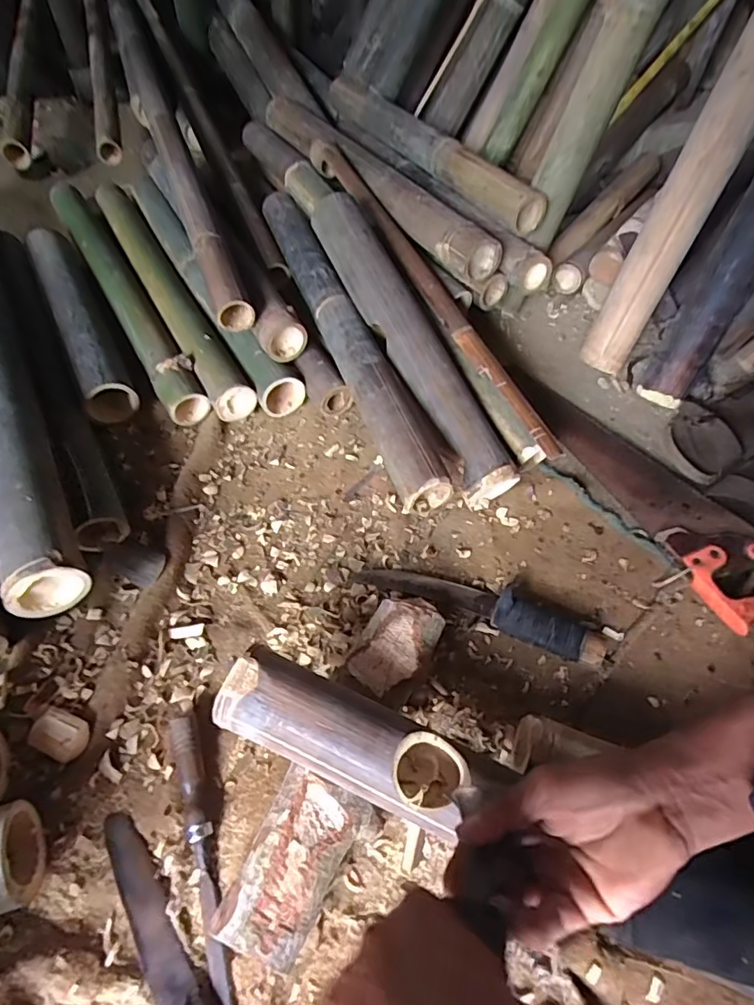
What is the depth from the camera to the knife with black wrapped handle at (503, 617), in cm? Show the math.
Opposite edges: (362, 570), (604, 660)
Actual span across the view ≈ 30.6 cm
Apparent span = √((604 − 362)² + (660 − 570)²) = 258 px
Focal length ≈ 520 px
Depth = focal length × actual span / apparent span = 520 × 30.6 / 258 = 61.7 cm
